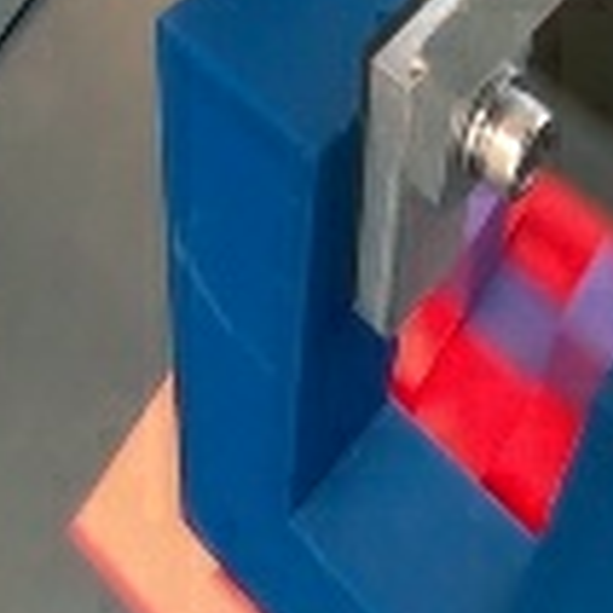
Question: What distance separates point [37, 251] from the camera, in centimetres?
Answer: 50.6

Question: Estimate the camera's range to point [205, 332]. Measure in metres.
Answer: 0.150

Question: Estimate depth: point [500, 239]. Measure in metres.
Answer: 0.404

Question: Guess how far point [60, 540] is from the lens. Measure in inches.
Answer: 18.0

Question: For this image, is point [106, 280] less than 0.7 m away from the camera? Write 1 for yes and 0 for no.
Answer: 1

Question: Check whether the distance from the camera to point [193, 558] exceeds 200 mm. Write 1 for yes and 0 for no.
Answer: 1

